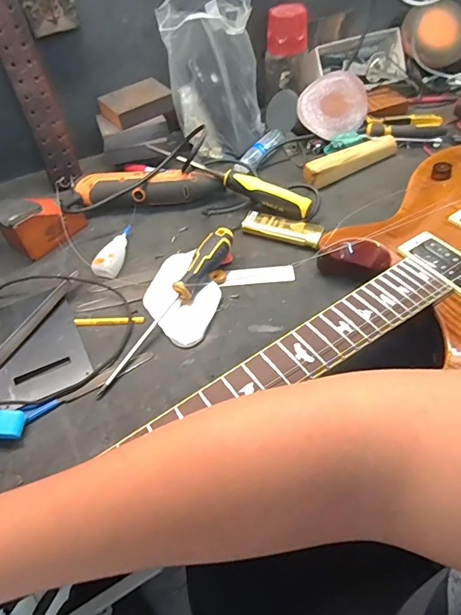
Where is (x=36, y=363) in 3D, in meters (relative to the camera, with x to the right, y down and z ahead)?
(-0.217, 0.063, 0.466)

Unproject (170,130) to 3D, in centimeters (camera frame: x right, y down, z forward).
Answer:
(-10.6, -31.2, 73.3)

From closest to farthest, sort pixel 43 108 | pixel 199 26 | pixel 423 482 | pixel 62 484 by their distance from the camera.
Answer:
pixel 423 482 < pixel 62 484 < pixel 199 26 < pixel 43 108

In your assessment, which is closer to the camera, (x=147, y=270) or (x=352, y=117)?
(x=147, y=270)

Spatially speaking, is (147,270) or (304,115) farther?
(304,115)

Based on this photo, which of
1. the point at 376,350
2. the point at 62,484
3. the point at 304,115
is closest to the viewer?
the point at 62,484

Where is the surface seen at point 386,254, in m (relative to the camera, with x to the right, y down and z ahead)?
(0.176, -0.060, 0.471)

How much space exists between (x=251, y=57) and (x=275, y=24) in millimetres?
99

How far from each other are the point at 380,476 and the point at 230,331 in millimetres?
277

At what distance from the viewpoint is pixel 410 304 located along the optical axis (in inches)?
16.26

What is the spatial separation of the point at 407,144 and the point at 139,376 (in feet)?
1.890

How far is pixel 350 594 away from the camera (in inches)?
17.00

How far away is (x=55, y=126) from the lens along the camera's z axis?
2.046 ft

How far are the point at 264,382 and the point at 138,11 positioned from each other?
57.7 centimetres

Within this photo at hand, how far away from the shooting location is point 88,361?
46.6 centimetres

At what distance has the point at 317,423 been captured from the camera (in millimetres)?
240

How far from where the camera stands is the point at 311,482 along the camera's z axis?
23.5 centimetres

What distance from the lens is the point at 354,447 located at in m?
0.229

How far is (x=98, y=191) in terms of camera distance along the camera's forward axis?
2.010 feet

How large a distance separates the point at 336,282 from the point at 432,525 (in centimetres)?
33.1

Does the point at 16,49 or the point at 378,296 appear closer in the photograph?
the point at 378,296

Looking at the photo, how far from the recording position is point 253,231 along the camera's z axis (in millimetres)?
577
